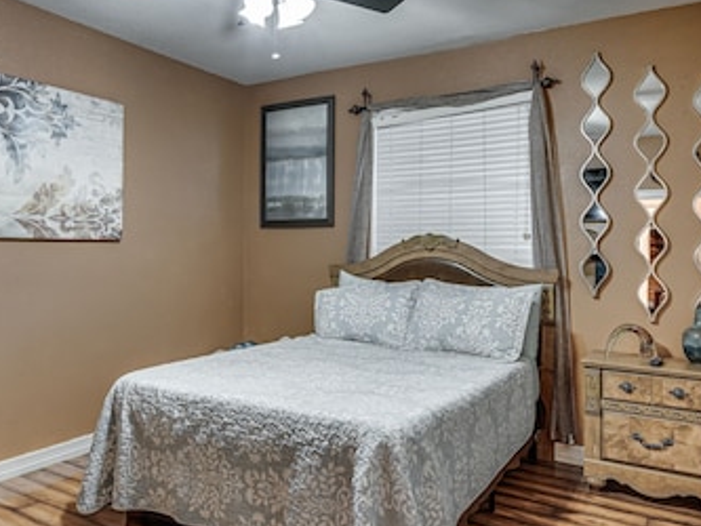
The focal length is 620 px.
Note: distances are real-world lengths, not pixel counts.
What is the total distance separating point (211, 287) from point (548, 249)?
2.48 meters

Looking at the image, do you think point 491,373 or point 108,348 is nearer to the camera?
point 491,373

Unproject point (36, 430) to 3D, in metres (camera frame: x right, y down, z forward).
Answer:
(-1.82, 0.97, 3.51)

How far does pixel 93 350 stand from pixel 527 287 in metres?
2.70

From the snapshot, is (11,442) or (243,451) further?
(11,442)

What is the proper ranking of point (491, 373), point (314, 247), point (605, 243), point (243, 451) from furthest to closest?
point (314, 247) → point (605, 243) → point (491, 373) → point (243, 451)

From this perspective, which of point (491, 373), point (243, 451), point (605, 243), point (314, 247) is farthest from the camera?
point (314, 247)

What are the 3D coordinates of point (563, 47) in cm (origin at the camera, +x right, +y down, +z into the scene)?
(129, -132, 382)

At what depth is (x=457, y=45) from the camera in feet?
13.5

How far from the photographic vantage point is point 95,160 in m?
3.76

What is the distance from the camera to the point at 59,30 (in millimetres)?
3555

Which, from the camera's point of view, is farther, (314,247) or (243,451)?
(314,247)

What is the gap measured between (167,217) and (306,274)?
1135 millimetres

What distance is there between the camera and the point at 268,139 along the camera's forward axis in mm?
4939

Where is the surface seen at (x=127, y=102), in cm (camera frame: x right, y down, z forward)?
(-147, -106, 399)

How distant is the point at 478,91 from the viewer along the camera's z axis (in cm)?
406

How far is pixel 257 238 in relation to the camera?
502cm

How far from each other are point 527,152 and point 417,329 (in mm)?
1322

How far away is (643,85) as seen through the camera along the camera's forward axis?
3.59 metres

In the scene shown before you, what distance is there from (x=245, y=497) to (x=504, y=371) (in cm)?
142

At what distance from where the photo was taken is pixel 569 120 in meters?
3.80

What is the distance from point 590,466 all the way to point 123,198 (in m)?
3.20

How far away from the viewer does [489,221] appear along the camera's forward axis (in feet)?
13.4
